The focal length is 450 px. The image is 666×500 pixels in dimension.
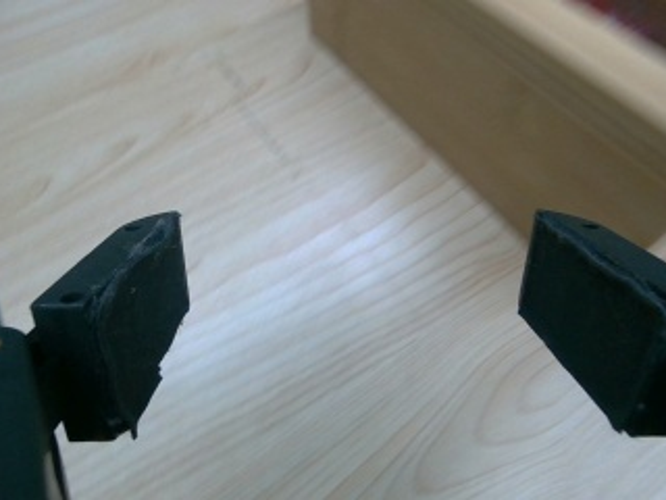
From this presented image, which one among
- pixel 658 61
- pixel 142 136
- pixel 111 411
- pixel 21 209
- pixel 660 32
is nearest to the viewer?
pixel 111 411

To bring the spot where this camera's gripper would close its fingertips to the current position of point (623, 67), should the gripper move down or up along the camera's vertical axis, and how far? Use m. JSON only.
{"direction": "up", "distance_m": 0.059}

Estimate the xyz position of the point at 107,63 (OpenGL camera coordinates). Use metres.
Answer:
(-0.145, 0.120, -0.286)

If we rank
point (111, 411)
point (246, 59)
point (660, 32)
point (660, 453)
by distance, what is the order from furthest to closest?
point (246, 59) → point (660, 32) → point (660, 453) → point (111, 411)

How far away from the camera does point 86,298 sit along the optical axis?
0.227ft

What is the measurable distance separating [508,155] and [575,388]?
0.320 feet

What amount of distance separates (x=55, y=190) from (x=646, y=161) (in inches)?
10.28

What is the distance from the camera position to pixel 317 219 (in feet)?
0.72

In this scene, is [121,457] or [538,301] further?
[121,457]

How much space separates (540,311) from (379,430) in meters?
0.09

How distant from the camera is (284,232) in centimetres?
21.7

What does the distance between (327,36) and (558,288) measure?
0.23 meters

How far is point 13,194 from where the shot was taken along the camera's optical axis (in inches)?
9.21

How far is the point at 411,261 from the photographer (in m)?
0.21

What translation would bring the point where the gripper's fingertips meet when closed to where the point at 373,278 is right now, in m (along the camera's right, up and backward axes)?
(0.010, -0.011, -0.092)

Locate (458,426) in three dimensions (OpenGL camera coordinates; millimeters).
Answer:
(48, -67, -172)

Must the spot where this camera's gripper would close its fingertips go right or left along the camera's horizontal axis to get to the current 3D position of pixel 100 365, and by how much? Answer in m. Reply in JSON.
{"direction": "left", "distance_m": 0.045}

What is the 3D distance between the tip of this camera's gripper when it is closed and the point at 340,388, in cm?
8.6

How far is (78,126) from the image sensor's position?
25.9 cm

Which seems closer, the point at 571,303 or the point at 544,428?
the point at 571,303

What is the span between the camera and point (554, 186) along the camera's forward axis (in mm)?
178

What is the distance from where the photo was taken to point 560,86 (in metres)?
0.15

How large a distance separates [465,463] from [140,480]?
120 mm

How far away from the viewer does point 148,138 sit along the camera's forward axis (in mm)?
251

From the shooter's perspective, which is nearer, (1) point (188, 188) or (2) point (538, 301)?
(2) point (538, 301)

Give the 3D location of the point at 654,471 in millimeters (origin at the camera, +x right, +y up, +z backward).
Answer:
(115, -80, -163)

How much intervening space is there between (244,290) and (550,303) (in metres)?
0.14
